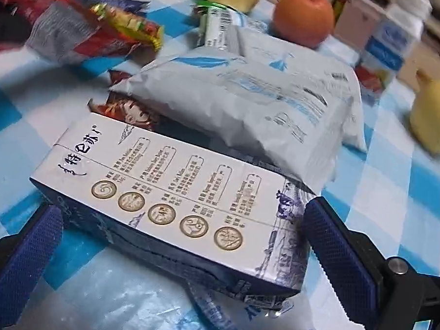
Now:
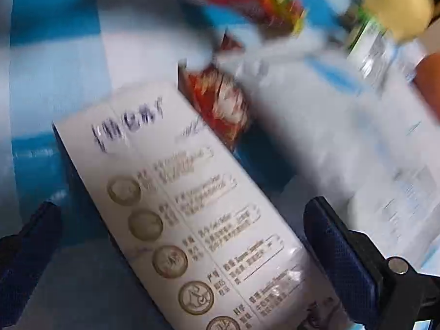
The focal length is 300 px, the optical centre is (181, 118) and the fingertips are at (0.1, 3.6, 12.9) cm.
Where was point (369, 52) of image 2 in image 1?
[219, 29]
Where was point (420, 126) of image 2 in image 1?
[293, 55]
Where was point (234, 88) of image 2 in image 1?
[132, 102]
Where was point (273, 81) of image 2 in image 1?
[153, 81]
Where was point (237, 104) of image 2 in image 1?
[140, 111]
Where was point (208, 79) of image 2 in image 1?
[112, 104]
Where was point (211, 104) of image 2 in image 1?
[123, 117]
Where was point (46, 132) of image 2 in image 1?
[22, 197]
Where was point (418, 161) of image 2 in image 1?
[300, 79]
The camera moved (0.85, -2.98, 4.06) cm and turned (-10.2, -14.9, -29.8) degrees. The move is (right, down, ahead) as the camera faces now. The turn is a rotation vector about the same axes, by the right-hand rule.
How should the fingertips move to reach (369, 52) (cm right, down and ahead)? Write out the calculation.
Match in image 1: (219, 29)
Lens distortion: too large to triangulate
Depth by eye ≈ 17.6 cm
Right of the camera ≈ 13.1 cm
Down from the camera ≈ -4.7 cm
Offset = (right, down, depth) - fingertips = (13.1, -4.7, 17.6) - (0.1, 3.6, 12.9) = (13.0, -8.3, 4.7) cm
Between the fingers? no
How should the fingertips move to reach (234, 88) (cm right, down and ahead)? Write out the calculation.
Match in image 1: (132, 102)
Lens distortion: small
Without the rotation = (132, 102) rotated by (10.2, 14.9, 29.8) degrees = (236, 47)
Parallax in y = 47 - 88 = -41 px
Pixels from centre = 47 - 118 = -71 px
Depth = (focal length * move down - pixels from centre * move ahead) / parallax = (300 * (-2.98) - (-71) * 4.06) / (-41) = (-894 - (-288.26)) / (-41) = -605.74 / (-41) = 14.8 cm
Right of the camera = (x - centre x) * depth / focal length = (234 - 181) * 14.8 / 300 = 2.6 cm
Down from the camera = (y - centre y) * depth / focal length = (88 - 118) * 14.8 / 300 = -1.5 cm
Offset = (right, down, depth) - fingertips = (2.6, -1.5, 14.8) - (0.1, 3.6, 12.9) = (2.5, -5.1, 1.9) cm
Between the fingers? no
